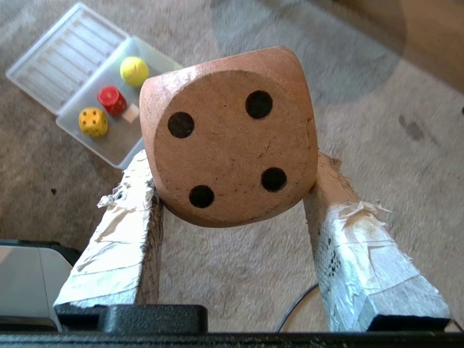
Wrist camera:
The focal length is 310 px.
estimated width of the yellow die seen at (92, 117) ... 61 mm
